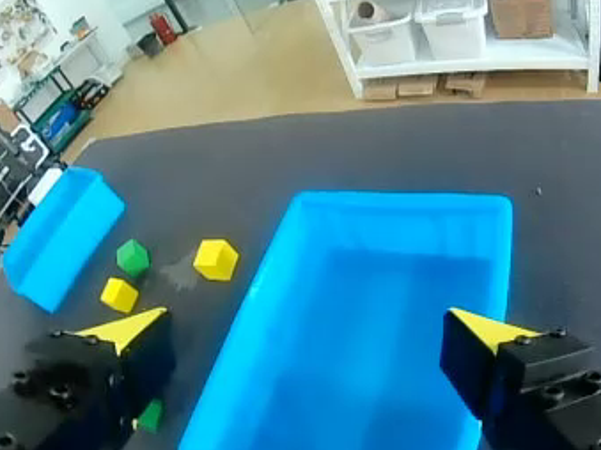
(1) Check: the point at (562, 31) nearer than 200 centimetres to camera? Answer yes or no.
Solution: yes
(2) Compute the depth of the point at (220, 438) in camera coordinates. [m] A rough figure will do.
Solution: 0.23
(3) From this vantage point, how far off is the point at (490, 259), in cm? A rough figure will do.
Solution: 26
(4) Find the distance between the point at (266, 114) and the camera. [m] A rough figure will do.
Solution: 1.95
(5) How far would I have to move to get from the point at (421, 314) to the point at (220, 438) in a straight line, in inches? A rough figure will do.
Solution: 7
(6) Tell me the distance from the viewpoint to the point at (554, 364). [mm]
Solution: 62
